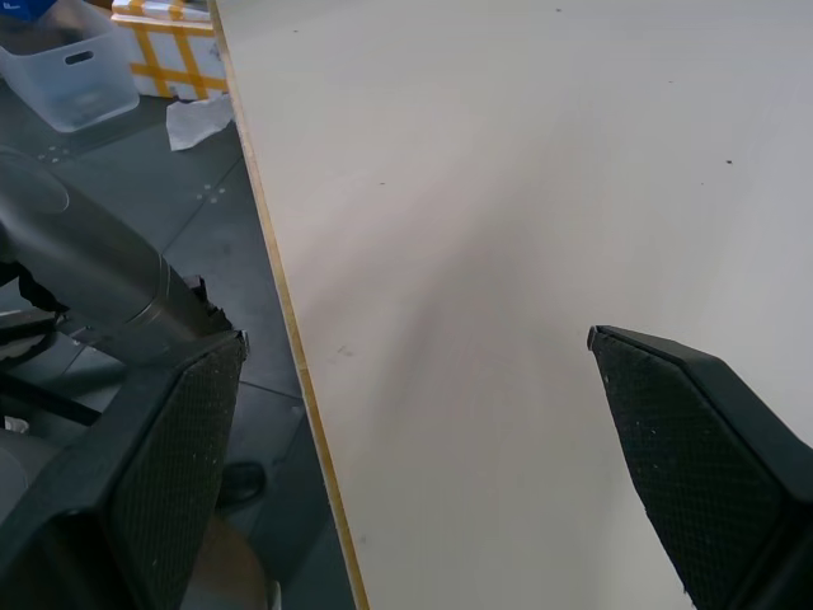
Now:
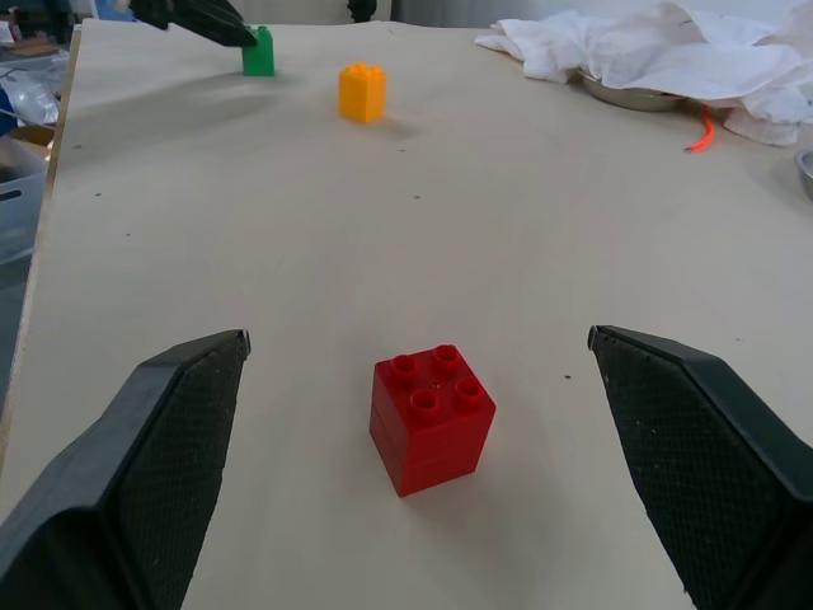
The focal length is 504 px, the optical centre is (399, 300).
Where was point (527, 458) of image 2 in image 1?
[694, 200]
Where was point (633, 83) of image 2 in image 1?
out of view
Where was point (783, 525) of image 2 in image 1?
on the gripper
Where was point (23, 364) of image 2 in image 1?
[236, 114]
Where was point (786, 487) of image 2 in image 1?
on the gripper
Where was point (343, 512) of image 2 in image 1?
[542, 225]
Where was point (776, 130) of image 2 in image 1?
out of view
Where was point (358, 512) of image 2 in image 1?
[554, 226]
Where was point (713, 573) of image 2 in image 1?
on the gripper
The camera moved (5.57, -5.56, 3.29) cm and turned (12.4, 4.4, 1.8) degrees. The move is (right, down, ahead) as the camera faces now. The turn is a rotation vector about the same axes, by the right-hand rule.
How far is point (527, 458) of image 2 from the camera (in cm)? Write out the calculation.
Match in image 1: (694, 200)
Lens distortion: small
Corrected for the turn = (694, 200) rotated by (-12.4, -4.4, -1.8) degrees = (637, 304)
Shift in y = 304 - 458 = -154 px
Pixels from centre = 304 - 300 = 4 px
Depth = (focal length * move down - pixels from centre * move ahead) / shift = (504 * (-5.56) - 4 * 3.29) / (-154) = (-2802.24 - 13.16) / (-154) = -2815.4 / (-154) = 18.3 cm
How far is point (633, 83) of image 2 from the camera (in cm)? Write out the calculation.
Match in image 1: out of view, so can't triangulate
Depth by eye ~ 54.3 cm
